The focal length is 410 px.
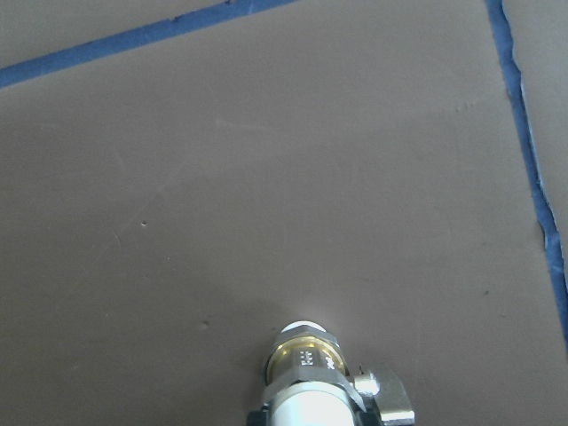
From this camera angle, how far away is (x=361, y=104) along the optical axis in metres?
0.223

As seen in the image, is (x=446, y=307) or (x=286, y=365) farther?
(x=446, y=307)

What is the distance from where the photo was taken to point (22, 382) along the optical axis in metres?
0.235

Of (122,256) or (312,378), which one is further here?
(122,256)

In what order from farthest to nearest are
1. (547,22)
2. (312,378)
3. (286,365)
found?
(547,22) > (286,365) > (312,378)

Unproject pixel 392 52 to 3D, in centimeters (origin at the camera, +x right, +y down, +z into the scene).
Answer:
(5.8, -8.7, 22.1)

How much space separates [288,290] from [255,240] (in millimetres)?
33

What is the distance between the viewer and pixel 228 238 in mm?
228

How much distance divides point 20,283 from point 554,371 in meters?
0.304

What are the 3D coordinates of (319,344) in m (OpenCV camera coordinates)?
(0.018, 0.065, 0.207)

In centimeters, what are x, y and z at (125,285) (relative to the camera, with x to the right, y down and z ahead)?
(-8.9, 3.9, 23.1)

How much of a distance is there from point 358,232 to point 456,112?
0.272 feet

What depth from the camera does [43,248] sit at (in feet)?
0.755

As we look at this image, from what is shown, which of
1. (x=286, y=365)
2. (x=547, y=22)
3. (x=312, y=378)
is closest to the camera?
(x=312, y=378)

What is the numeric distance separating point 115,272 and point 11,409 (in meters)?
0.102

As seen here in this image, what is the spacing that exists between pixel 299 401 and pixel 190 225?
0.117 meters

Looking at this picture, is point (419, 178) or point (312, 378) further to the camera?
point (419, 178)

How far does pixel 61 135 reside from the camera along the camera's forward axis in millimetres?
226

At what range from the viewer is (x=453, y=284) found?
22.9 cm

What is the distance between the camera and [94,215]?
0.750 ft

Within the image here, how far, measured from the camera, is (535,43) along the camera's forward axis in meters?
0.219

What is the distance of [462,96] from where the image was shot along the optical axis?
0.222m

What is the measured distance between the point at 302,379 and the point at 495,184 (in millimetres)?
150
